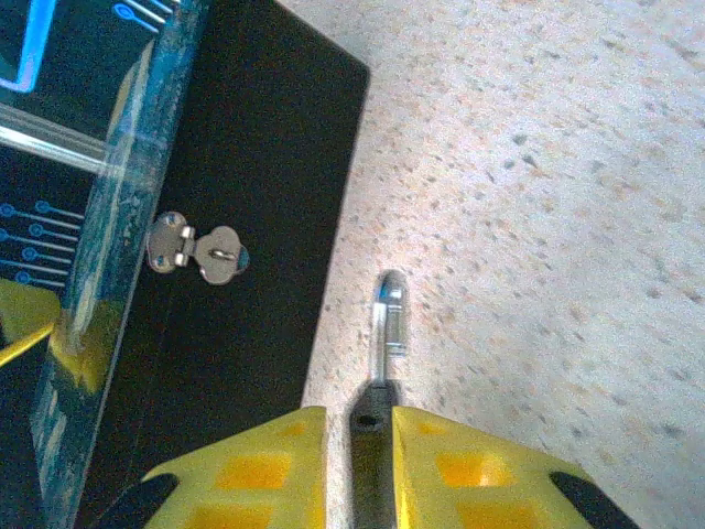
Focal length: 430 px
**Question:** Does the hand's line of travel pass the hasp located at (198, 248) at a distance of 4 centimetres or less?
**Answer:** Nope.

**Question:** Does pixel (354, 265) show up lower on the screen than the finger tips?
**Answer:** Nope.

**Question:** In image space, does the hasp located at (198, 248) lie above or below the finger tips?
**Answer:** Above.

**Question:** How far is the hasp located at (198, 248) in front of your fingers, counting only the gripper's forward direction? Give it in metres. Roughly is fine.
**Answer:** ~0.08 metres.

